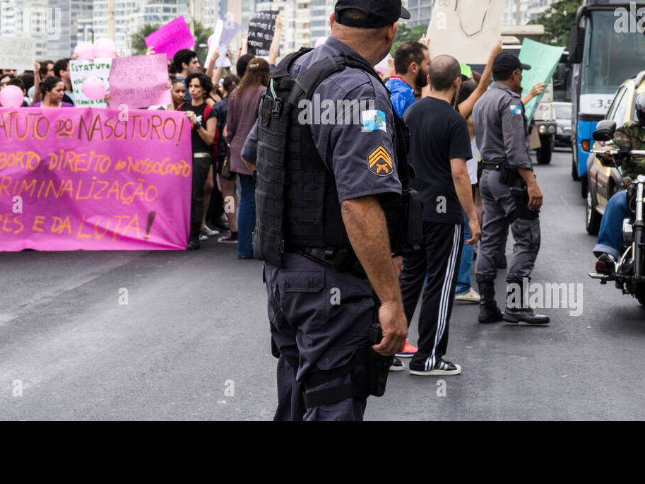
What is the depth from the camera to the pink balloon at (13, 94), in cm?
1384.4
